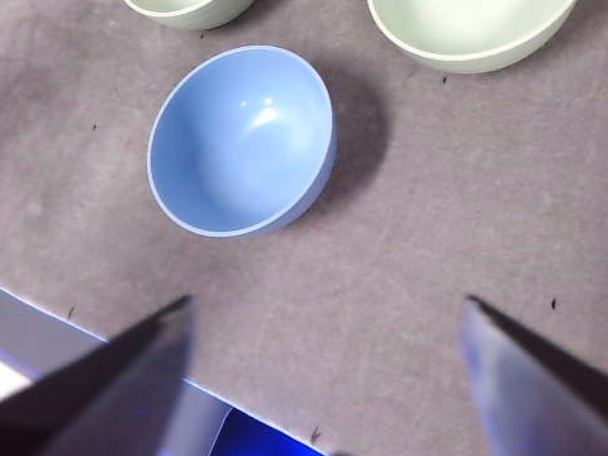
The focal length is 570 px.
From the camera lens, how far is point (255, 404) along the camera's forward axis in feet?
1.258

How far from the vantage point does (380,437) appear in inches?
13.68

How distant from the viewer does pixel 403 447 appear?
0.341 m

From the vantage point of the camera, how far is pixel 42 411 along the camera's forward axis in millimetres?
70

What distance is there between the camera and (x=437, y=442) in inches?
13.11

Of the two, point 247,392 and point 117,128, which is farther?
point 117,128

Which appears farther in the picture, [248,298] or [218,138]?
[218,138]

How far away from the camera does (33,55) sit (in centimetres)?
56.4

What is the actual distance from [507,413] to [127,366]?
0.056 m

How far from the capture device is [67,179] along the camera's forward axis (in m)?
0.502

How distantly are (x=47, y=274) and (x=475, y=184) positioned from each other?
34.7 cm

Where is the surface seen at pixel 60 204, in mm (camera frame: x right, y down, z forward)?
(-207, -20, 498)

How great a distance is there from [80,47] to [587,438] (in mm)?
568

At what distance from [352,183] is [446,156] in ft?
0.220

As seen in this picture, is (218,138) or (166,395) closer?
(166,395)

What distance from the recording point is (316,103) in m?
0.393

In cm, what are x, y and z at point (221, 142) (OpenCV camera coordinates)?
(-6.3, -6.6, 43.7)

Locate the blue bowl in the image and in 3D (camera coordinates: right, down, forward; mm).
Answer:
(241, 137), at (-48, -70, 439)
